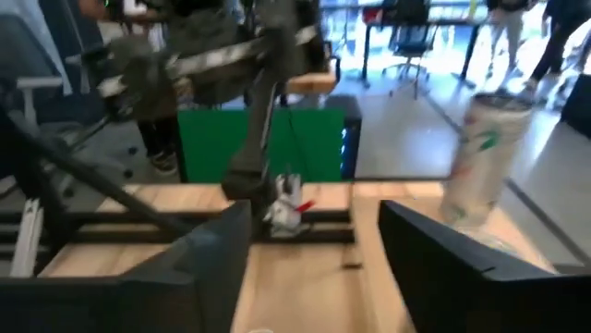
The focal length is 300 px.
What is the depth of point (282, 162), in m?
1.546
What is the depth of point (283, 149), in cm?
151.6
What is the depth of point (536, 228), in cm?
167.9
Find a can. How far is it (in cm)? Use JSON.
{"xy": [497, 117], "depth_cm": 28.7}
